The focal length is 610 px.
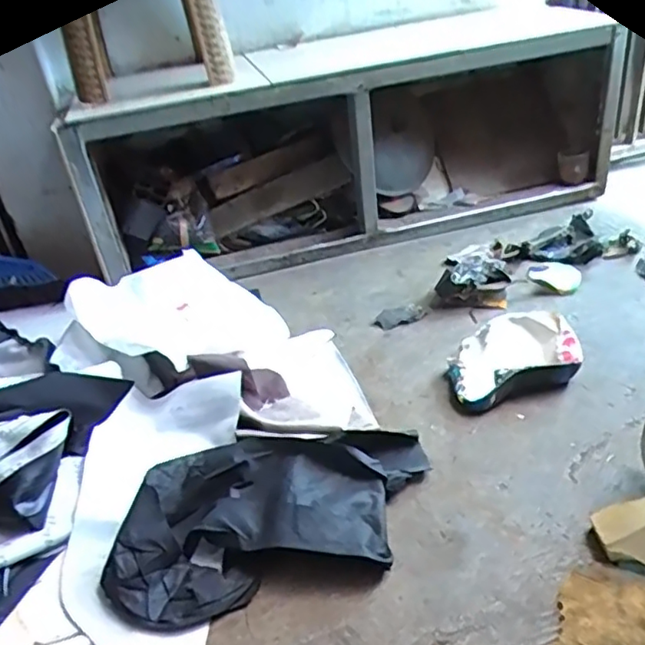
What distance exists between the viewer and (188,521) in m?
0.788

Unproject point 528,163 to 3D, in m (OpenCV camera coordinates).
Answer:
(0.555, -0.427, 1.643)

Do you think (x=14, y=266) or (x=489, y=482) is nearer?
(x=489, y=482)

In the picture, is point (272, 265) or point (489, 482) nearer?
point (489, 482)

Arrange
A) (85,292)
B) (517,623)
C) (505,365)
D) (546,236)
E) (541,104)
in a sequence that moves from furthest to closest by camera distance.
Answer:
1. (541,104)
2. (546,236)
3. (85,292)
4. (505,365)
5. (517,623)

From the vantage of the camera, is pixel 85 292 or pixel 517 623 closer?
pixel 517 623

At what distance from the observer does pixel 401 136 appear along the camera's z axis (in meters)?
1.446

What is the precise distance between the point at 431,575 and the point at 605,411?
1.260ft

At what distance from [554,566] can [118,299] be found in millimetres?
822

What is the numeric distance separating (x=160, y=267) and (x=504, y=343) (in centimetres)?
65.1

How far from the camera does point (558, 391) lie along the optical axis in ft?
3.103

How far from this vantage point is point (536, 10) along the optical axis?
1.635 metres

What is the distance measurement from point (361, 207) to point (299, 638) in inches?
38.04

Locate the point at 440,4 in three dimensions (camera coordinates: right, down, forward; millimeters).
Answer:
(312, -840, 1616)

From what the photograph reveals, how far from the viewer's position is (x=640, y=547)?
67.9cm

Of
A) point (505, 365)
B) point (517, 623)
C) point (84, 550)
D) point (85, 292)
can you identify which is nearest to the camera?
point (517, 623)

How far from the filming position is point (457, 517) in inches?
30.42

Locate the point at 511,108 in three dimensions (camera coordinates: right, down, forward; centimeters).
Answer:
(49.8, -56.5, 161.3)

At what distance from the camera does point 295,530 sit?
2.339ft

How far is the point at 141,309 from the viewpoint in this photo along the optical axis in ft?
3.618

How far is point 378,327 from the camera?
116.5 centimetres

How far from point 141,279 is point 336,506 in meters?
0.630

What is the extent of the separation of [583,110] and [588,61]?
4.20 inches
